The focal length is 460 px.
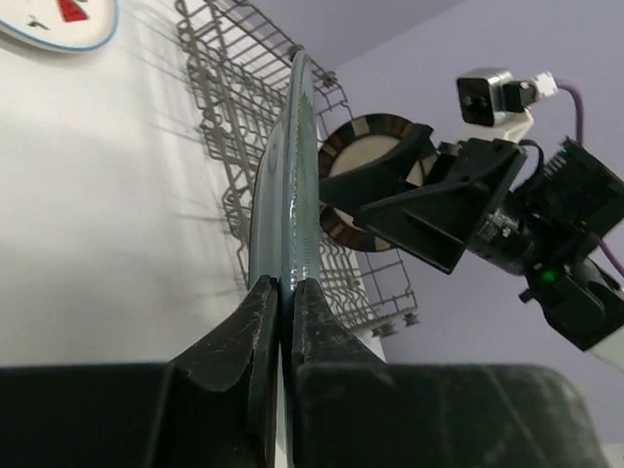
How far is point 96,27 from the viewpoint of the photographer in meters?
0.431

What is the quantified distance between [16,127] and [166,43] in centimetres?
27.2

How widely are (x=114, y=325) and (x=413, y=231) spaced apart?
0.776 feet

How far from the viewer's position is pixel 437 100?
2.977 ft

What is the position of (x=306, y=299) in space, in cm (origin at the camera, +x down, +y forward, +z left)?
(1.7, 11.9, 0.2)

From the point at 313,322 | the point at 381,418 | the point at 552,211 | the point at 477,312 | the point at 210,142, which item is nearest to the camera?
the point at 381,418

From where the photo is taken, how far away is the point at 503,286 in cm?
80.8

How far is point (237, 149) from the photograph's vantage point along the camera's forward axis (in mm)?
592

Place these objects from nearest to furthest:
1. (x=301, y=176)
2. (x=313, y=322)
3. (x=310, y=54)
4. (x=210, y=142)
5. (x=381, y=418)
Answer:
(x=381, y=418), (x=313, y=322), (x=301, y=176), (x=210, y=142), (x=310, y=54)

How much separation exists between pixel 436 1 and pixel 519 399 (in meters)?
1.006

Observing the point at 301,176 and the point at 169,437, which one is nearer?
the point at 169,437

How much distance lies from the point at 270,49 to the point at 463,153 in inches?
17.32

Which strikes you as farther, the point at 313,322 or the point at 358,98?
the point at 358,98

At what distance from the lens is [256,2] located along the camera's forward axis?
796 millimetres

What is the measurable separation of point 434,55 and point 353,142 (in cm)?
32.5

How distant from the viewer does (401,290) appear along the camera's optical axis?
889 mm

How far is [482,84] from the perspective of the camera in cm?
34.4

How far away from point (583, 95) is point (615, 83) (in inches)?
1.91

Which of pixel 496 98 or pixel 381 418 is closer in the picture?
pixel 381 418

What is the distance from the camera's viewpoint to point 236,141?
1.962 ft

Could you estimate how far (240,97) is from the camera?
26.18 inches

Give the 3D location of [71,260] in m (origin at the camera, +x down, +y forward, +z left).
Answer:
(0.020, 0.337, 0.179)

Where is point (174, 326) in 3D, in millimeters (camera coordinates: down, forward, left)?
(82, 405, 123)
